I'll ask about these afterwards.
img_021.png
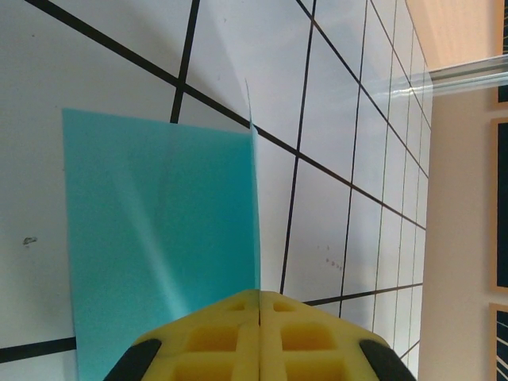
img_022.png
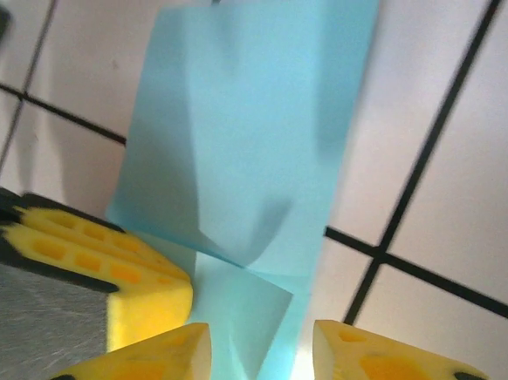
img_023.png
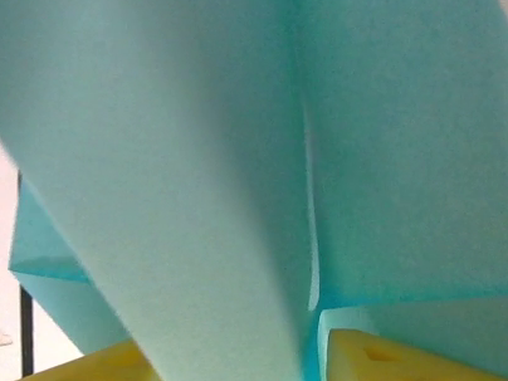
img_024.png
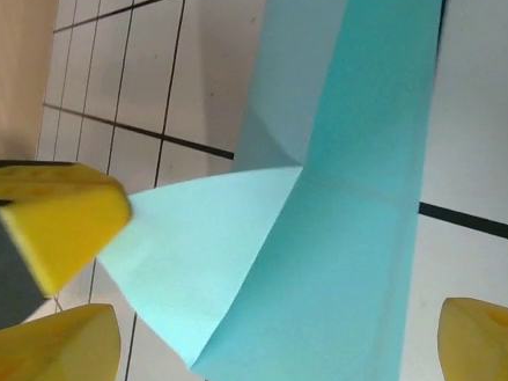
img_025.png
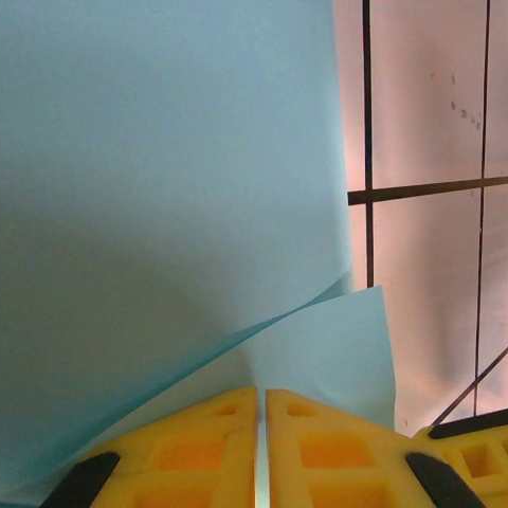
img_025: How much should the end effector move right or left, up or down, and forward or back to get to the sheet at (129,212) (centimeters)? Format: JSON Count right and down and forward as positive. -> {"right_cm": -2.3, "down_cm": -4.6, "forward_cm": 0.1}
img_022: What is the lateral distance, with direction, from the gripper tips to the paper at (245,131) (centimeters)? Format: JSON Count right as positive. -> {"right_cm": -0.5}
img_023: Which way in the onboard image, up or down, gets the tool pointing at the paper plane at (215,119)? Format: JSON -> {"answer": "up"}
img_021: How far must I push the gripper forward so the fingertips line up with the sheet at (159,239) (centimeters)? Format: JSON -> {"answer_cm": 3.5}
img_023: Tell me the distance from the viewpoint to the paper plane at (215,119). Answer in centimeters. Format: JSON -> {"answer_cm": 7.5}
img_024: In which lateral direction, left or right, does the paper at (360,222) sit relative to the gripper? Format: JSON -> {"answer": "right"}
